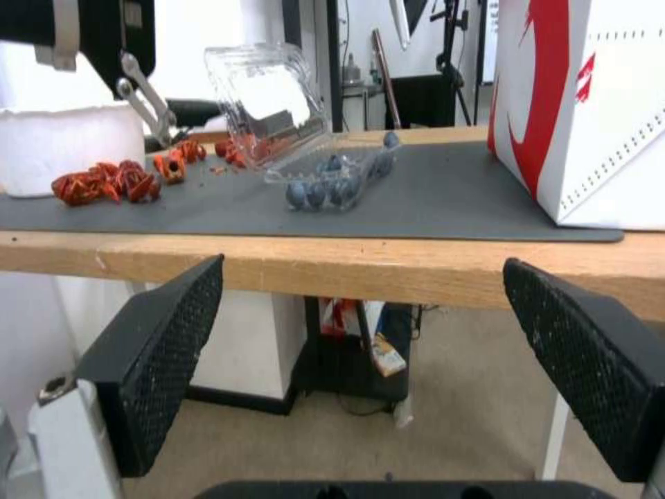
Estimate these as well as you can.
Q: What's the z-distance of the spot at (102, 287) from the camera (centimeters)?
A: Approximately 130.8cm.
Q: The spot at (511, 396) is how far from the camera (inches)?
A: Looks like 48.1in.
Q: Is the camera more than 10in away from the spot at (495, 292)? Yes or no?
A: No
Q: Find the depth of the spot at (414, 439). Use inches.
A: Its depth is about 43.6in.
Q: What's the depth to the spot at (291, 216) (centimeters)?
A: Roughly 31.5cm.
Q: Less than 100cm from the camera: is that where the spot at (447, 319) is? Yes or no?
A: No
